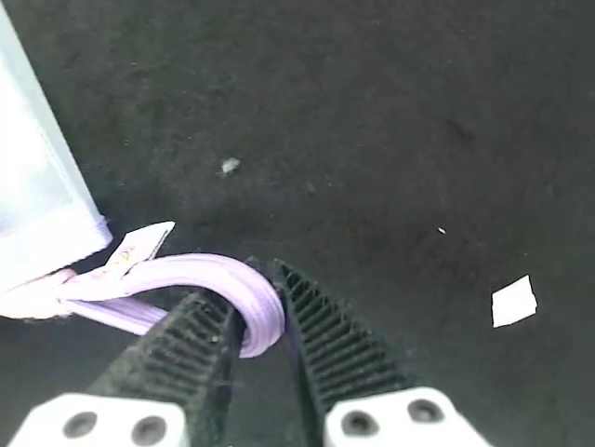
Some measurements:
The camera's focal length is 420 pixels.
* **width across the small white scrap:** 23 millimetres
